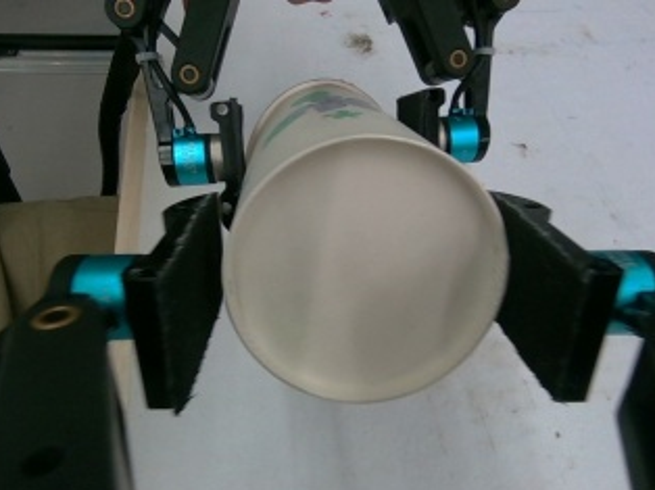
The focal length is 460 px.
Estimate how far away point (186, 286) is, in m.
0.081
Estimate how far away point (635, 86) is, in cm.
36.5
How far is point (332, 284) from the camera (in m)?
0.089
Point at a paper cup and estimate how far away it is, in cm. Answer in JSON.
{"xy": [366, 259], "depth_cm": 8.7}
